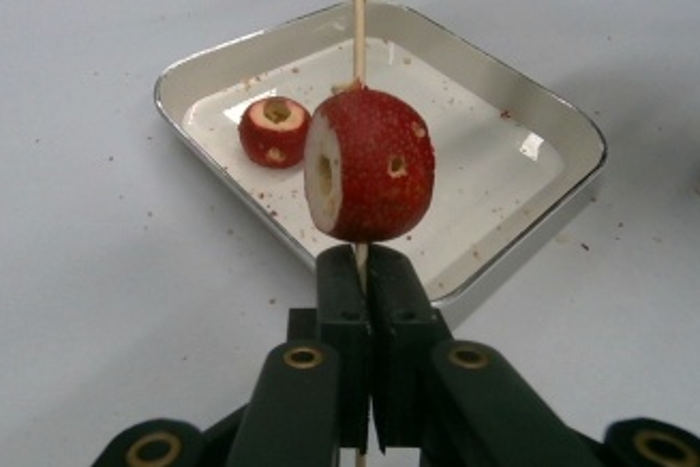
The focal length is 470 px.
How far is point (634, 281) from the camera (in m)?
0.18
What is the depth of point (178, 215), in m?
0.17
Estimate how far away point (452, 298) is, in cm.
14.1
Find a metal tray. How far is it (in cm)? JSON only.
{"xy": [519, 146], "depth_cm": 21.2}
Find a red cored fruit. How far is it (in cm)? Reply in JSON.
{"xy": [275, 123], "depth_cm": 17.9}
